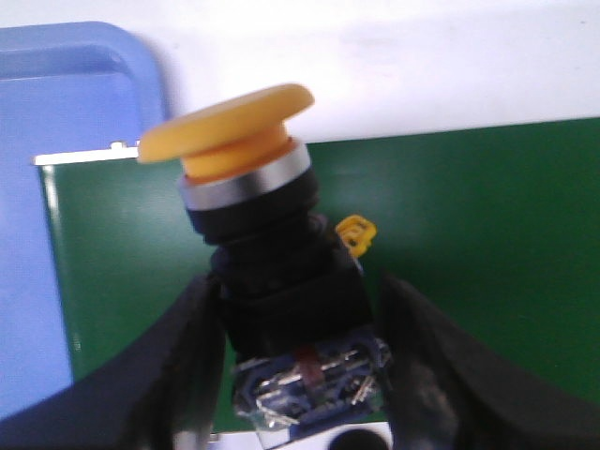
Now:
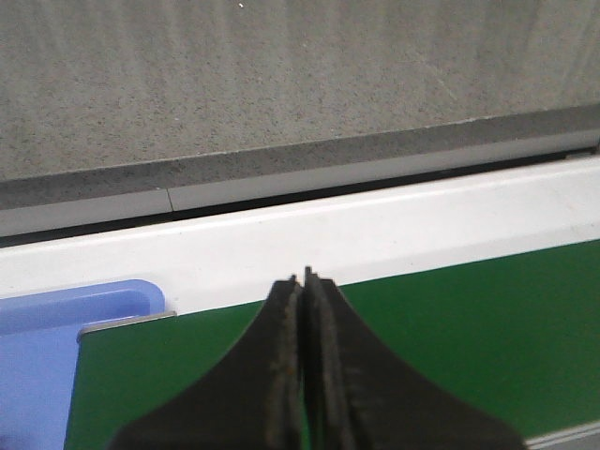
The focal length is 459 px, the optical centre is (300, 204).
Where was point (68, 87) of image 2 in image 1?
out of view
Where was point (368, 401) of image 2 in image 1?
on the gripper
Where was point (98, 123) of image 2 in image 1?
out of view
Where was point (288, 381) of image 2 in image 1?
on the gripper
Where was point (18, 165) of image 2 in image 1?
out of view
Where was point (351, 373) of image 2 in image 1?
on the gripper
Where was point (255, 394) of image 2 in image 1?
on the gripper
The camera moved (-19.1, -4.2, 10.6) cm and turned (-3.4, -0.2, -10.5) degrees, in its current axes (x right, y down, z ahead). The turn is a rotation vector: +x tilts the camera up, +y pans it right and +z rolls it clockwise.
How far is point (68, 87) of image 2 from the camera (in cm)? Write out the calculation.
In image 1: out of view, so can't triangulate
Estimated depth ≈ 49.5 cm
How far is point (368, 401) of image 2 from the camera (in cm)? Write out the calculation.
In image 1: it moves with the camera, so can't triangulate
Estimated depth ≈ 6.5 cm
